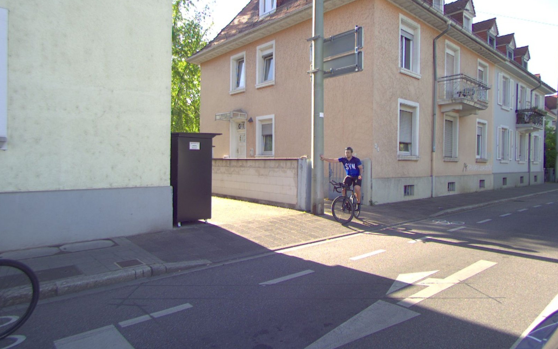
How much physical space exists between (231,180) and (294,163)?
327 centimetres

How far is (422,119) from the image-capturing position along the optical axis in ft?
48.4

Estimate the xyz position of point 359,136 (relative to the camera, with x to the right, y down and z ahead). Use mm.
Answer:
(2891, -1342, 12742)

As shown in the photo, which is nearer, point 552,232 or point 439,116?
point 552,232

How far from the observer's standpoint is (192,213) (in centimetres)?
753

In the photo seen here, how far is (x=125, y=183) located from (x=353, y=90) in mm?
9049

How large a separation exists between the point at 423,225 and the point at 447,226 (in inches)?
22.3

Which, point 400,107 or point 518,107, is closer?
point 400,107

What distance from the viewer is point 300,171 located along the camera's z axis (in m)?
10.1

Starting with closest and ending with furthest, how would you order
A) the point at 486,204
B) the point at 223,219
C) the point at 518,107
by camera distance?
the point at 223,219
the point at 486,204
the point at 518,107

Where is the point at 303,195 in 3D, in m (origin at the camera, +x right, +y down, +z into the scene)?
(0.67, 0.58, 10.05)

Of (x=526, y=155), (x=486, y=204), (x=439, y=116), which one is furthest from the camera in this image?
(x=526, y=155)

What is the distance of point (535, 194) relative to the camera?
61.0 ft

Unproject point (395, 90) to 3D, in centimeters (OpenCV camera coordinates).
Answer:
(433, -301, 1321)

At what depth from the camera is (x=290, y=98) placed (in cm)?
1513

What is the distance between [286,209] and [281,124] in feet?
21.3

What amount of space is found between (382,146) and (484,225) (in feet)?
14.8

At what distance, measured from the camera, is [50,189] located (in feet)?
18.4

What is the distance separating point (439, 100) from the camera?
15.8m

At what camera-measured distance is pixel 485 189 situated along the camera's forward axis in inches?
779

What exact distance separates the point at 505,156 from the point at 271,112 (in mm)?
16505

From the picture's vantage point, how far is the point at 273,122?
16.0m

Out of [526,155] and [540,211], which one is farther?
[526,155]
